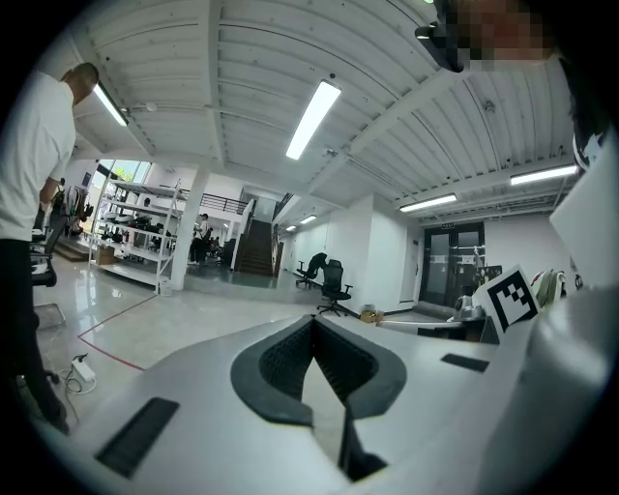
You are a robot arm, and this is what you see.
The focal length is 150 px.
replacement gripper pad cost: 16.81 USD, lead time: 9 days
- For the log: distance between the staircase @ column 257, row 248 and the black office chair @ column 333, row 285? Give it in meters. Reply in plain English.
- The black office chair @ column 333, row 285 lies at a distance from the staircase @ column 257, row 248 of about 4.0m.
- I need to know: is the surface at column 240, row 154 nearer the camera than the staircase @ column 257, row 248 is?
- Yes.
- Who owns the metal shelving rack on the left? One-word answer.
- Unknown
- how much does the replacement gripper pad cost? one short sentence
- The replacement gripper pad costs 16.81 USD.
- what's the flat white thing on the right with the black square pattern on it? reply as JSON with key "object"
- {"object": "fiducial marker"}
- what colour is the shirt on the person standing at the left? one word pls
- White
